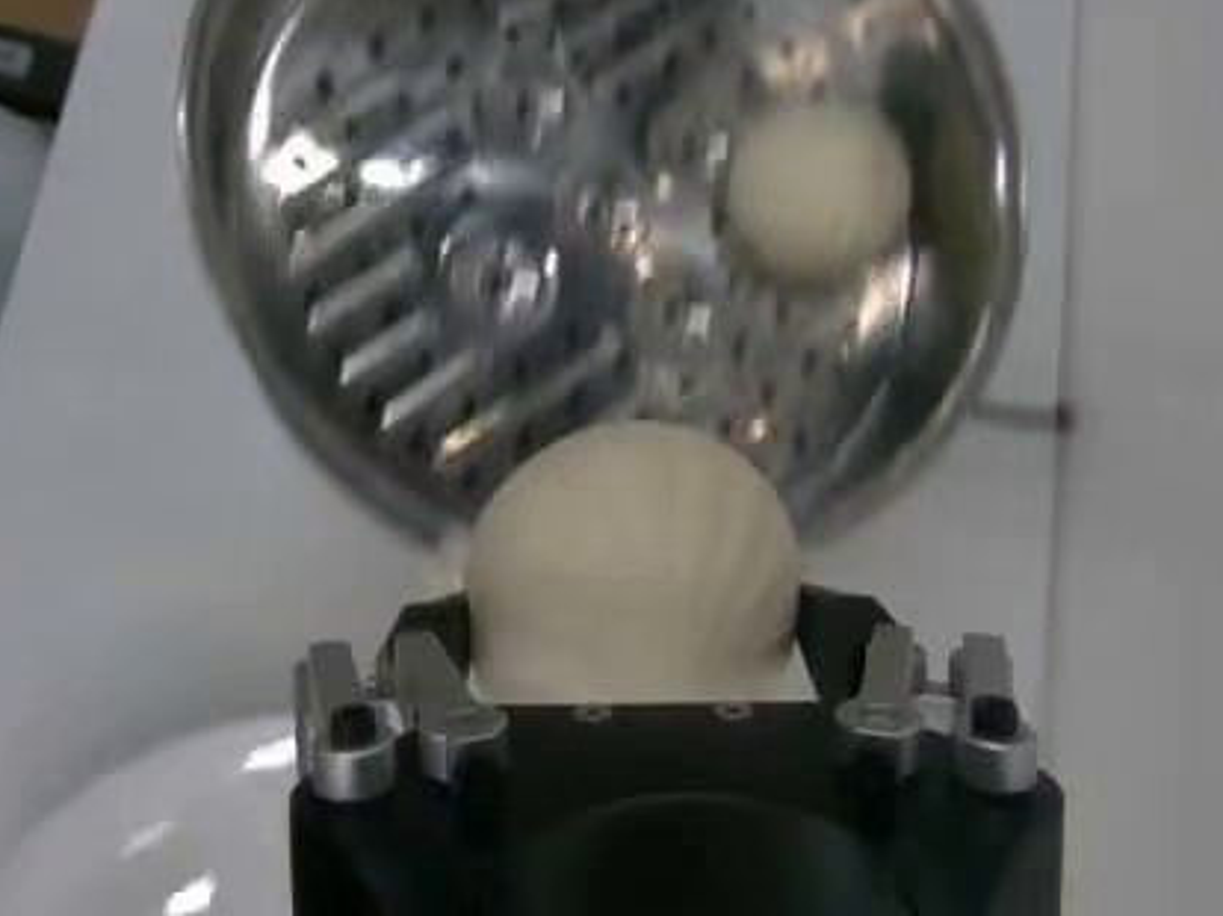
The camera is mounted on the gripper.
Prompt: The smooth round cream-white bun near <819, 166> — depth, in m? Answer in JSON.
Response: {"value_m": 0.366}

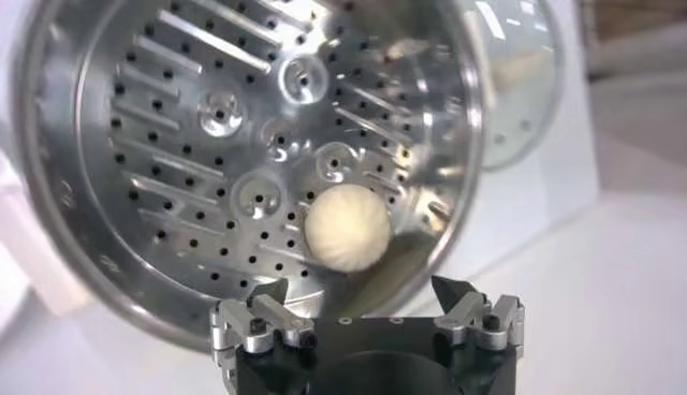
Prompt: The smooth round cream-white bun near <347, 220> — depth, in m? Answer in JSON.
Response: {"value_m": 0.277}

